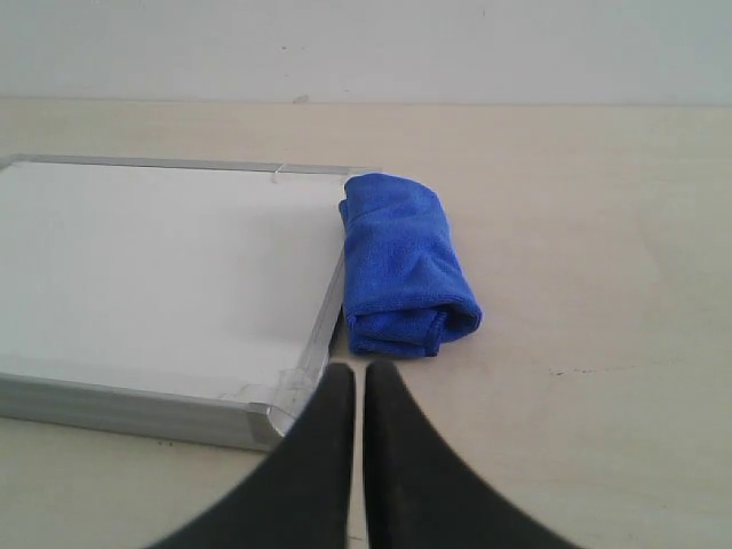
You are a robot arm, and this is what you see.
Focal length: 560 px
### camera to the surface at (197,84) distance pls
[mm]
I'd estimate 709 mm.

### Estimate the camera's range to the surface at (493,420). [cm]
The depth is 31.2 cm.

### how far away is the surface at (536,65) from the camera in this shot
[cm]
Looks like 61.9 cm.

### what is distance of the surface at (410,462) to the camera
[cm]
I'd estimate 7.6 cm.

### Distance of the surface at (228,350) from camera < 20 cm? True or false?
false

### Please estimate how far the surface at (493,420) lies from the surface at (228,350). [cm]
Somewhere around 17.0 cm.

